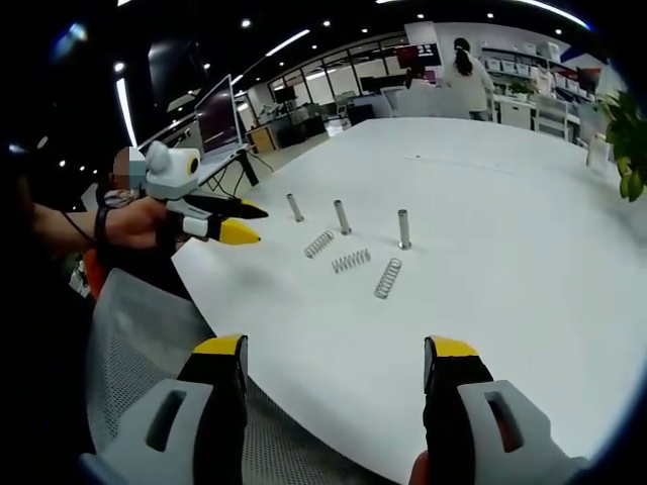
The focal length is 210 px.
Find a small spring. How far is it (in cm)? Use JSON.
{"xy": [325, 239], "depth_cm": 34.8}
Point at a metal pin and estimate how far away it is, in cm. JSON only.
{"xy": [347, 229], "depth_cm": 33.9}
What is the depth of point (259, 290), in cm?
30.5
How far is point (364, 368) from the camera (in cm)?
18.3
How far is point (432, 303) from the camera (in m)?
0.211
